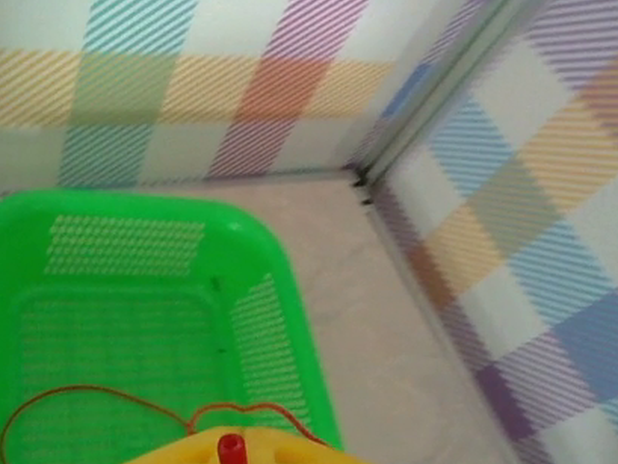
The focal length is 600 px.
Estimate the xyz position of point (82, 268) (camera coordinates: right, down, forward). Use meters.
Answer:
(-0.202, 0.032, 0.511)

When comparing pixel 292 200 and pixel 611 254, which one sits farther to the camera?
pixel 292 200

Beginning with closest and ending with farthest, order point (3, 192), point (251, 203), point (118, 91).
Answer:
1. point (118, 91)
2. point (3, 192)
3. point (251, 203)

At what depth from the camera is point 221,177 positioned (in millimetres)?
709

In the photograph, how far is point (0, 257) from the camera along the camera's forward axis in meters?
0.44

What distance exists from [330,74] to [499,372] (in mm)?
400

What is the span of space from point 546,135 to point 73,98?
0.48m

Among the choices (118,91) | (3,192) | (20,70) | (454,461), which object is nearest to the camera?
(20,70)

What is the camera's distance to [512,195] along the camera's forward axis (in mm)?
691

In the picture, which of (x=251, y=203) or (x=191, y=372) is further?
(x=251, y=203)

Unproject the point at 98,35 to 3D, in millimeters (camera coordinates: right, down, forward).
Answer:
(-169, -158, 461)

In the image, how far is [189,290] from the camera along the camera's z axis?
22.39 inches

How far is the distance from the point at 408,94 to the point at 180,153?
0.29 metres

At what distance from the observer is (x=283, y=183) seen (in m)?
0.73

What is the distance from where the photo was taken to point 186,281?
1.859ft

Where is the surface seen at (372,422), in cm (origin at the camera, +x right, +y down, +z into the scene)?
(6.1, 18.6, 59.0)

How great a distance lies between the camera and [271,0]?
51.5 centimetres

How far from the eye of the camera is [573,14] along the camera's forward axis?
0.61m

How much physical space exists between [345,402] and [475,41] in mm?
411

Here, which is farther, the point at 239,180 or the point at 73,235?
the point at 239,180

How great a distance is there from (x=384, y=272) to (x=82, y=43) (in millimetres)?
423

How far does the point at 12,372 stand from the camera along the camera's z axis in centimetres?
44.9

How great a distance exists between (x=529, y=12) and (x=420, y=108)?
15.9cm
